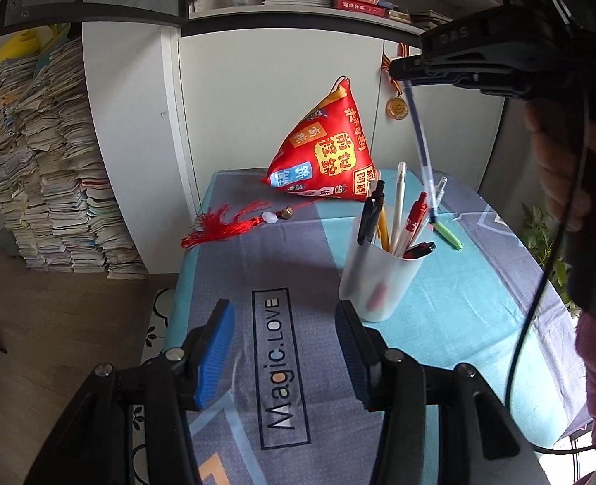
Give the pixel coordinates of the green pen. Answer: column 447, row 234
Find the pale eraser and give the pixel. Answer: I don't see any pale eraser in this image.
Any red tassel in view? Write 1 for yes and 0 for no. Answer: 1
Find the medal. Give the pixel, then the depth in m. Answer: column 396, row 106, 0.594 m
